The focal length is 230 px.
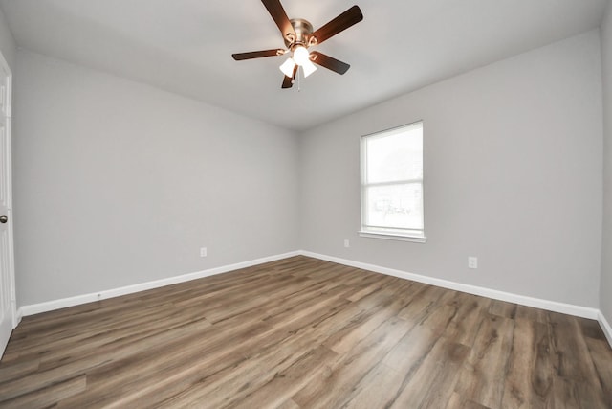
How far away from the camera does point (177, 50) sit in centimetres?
218

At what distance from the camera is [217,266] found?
3428 millimetres

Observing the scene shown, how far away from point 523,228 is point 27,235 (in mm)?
4779

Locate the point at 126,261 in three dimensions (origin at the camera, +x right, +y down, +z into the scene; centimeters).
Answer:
(-209, 67, 265)

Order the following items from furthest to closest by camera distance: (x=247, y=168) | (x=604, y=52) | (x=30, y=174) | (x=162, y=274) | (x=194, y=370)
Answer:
1. (x=247, y=168)
2. (x=162, y=274)
3. (x=30, y=174)
4. (x=604, y=52)
5. (x=194, y=370)

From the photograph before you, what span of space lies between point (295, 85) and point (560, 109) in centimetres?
265

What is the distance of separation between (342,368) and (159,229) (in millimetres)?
2658

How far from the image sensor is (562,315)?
2029 mm

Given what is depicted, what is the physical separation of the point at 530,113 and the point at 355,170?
2077mm

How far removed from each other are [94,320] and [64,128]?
1913 millimetres

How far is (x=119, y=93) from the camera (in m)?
2.62

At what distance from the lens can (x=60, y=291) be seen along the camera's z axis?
2293 mm

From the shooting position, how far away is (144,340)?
1742 millimetres

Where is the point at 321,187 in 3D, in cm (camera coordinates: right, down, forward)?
(29, -32, 425)

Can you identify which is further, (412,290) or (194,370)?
(412,290)

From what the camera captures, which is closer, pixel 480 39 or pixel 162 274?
pixel 480 39

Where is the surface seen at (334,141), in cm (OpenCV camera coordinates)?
(50, -111, 402)

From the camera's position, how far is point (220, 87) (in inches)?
113

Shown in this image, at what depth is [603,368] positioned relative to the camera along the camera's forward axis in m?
1.39

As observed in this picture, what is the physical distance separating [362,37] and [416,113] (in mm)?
1375

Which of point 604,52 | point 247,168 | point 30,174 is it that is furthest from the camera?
point 247,168

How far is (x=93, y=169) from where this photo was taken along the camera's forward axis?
97.3 inches

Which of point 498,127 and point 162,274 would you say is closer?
point 498,127
